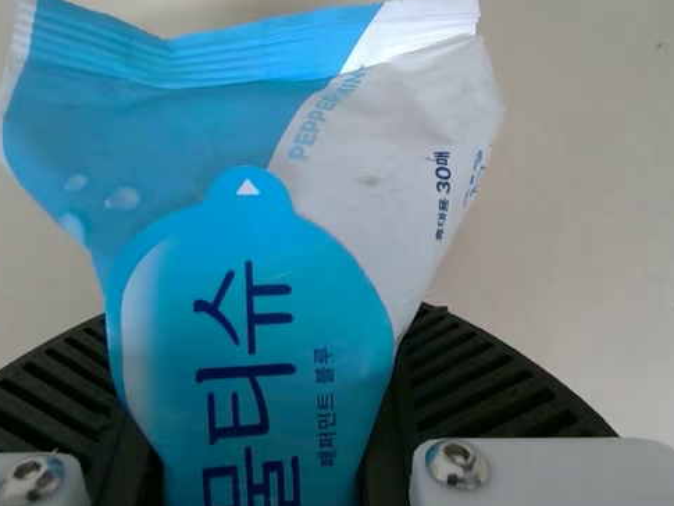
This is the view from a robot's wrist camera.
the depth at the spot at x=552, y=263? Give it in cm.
15.8 cm

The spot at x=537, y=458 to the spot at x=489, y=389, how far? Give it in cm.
2.0 cm

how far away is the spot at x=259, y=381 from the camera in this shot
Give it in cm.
7.9 cm

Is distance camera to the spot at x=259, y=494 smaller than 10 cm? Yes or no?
yes

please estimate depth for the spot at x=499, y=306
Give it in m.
0.156 m

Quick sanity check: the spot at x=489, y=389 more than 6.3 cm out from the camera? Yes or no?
yes

